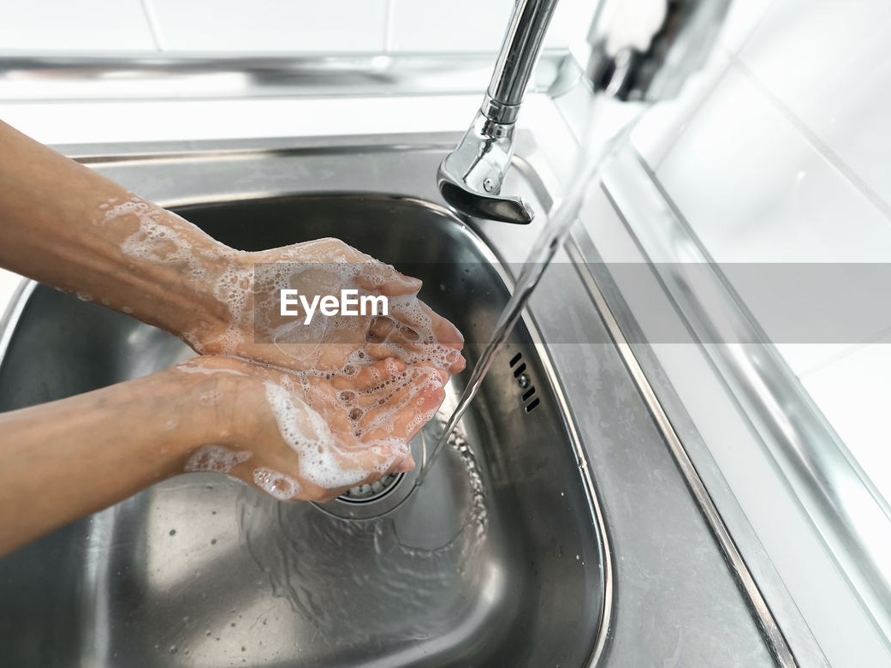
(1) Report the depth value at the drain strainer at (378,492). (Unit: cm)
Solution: 40 centimeters.
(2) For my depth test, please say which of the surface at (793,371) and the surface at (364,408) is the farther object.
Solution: The surface at (364,408).
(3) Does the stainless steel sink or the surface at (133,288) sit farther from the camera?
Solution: The stainless steel sink.
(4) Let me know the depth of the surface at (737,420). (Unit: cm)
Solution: 34 centimeters.
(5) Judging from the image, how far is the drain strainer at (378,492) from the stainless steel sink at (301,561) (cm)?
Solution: 6 centimeters.
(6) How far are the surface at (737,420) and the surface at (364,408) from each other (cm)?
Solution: 20 centimeters.
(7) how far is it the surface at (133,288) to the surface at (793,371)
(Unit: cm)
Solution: 33 centimeters.
